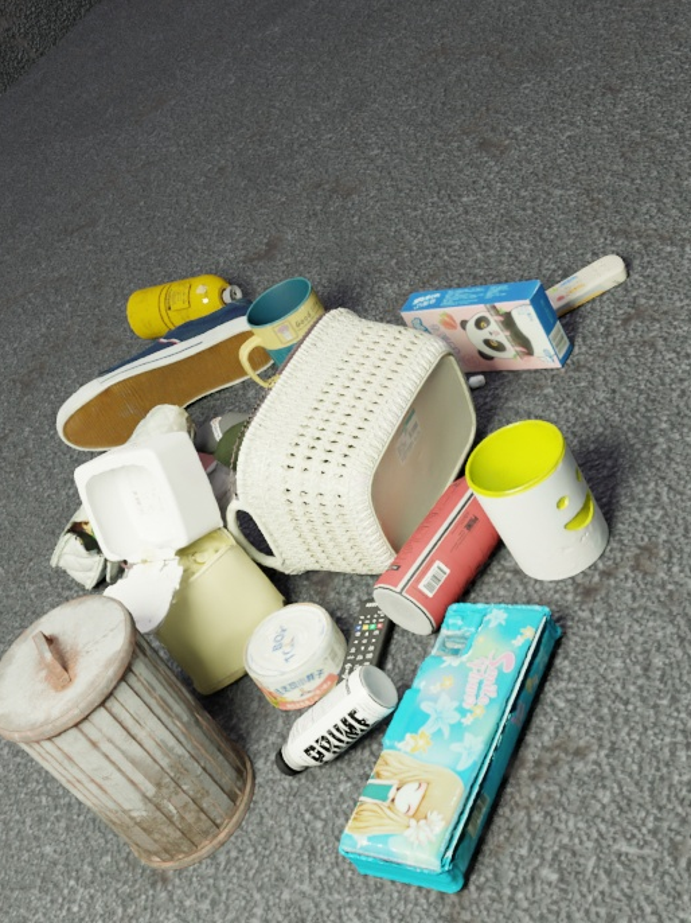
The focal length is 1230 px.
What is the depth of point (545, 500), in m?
0.951
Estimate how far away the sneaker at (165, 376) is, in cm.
151.9
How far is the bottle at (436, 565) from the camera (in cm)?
104.6
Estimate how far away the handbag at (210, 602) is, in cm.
110.3
